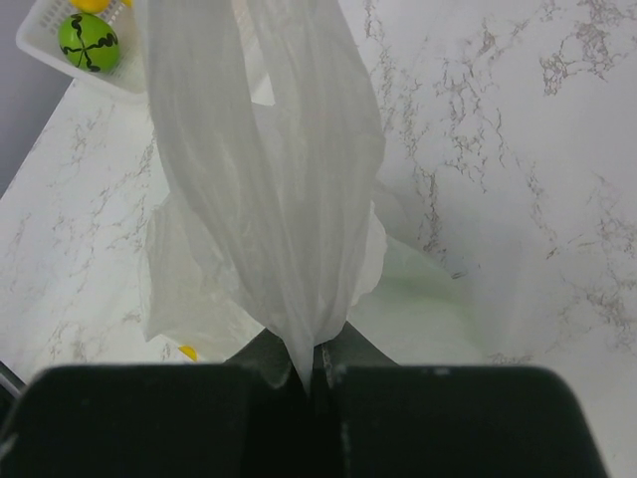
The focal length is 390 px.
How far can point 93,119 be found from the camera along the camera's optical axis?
0.635 metres

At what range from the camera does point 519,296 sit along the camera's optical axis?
35.6cm

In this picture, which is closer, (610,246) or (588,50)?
(610,246)

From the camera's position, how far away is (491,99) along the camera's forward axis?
41.9 cm

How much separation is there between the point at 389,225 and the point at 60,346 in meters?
0.465

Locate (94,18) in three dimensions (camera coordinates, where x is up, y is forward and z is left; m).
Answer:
(0.338, 0.588, 0.340)

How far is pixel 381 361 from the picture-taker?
0.079 metres

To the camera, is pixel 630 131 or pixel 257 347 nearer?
pixel 257 347

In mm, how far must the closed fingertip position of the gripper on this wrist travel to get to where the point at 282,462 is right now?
91

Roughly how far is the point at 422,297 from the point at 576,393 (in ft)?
0.484

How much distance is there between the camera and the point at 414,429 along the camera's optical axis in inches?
1.20

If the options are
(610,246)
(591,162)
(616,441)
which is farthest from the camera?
(591,162)

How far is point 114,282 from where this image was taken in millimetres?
520

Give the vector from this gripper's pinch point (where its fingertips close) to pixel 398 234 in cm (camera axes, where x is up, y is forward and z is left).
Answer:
(2.7, 26.1, -8.8)

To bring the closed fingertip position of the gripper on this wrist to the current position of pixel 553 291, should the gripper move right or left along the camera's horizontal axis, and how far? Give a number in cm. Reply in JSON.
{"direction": "right", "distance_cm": 21.6}

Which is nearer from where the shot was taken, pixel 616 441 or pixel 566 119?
pixel 616 441

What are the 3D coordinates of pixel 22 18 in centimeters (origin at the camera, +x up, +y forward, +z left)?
(36.8, 64.2, 48.9)

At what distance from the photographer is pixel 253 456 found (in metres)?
0.040

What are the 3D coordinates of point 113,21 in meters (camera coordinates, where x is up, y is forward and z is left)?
(0.366, 0.645, 0.340)

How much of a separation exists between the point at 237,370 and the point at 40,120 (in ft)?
2.830

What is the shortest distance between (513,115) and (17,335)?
0.706 m

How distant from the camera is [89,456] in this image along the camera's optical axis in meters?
0.030

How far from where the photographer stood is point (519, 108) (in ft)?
1.334

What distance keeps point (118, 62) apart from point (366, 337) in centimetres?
59.8

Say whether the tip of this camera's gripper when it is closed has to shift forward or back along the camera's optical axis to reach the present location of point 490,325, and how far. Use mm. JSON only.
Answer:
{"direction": "forward", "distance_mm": 208}

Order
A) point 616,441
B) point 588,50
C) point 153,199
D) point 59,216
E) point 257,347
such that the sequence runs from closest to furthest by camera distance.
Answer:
point 257,347, point 616,441, point 588,50, point 153,199, point 59,216

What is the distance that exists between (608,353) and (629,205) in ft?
0.439
